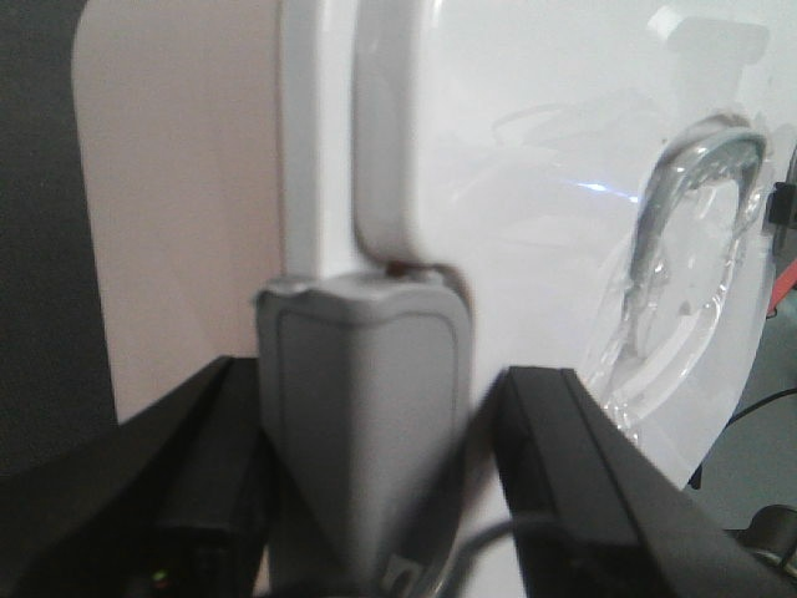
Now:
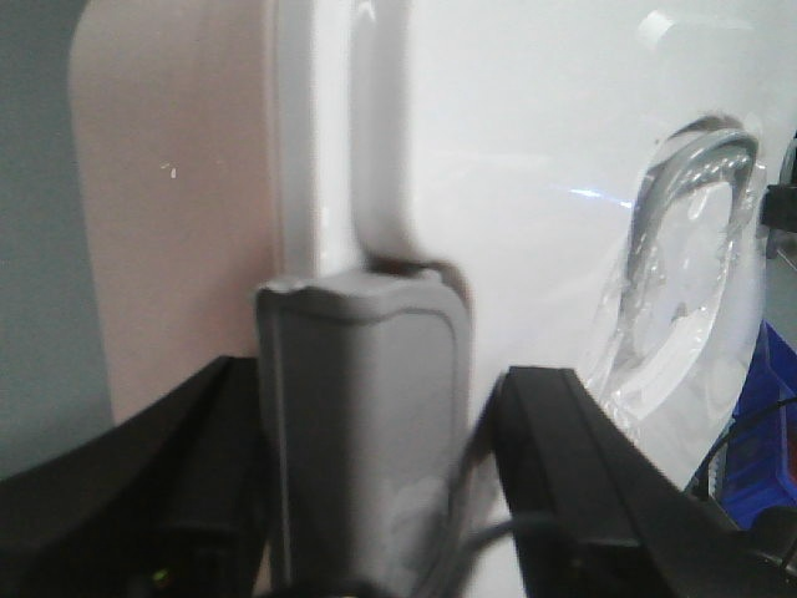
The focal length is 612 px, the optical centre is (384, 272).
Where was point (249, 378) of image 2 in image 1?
[250, 378]
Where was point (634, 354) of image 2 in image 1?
[636, 353]
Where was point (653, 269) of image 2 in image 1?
[657, 269]
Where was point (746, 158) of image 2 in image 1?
[754, 157]
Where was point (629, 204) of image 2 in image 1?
[636, 200]
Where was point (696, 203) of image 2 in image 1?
[703, 202]
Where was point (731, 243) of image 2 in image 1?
[737, 241]
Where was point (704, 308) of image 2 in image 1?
[708, 306]
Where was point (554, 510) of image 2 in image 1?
on the gripper
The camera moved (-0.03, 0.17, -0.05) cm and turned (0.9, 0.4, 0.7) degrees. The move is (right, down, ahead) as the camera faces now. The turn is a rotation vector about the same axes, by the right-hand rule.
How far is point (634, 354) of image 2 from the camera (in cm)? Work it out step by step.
Same point in image 1: (636, 353)
Lens distortion: small
With the camera's turn undone = (636, 353) rotated by (-0.9, -0.4, -0.7) degrees = (633, 359)
Disparity in y = 359 − 354 = 5 px, too small to triangulate
Depth ≈ 22.7 cm
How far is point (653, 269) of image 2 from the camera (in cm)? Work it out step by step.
Same point in image 1: (657, 269)
Lens distortion: small
With the camera's turn undone = (657, 269) rotated by (-0.9, -0.4, -0.7) degrees = (652, 275)
Disparity in y = 275 − 269 = 6 px, too small to triangulate
Depth ≈ 20.9 cm
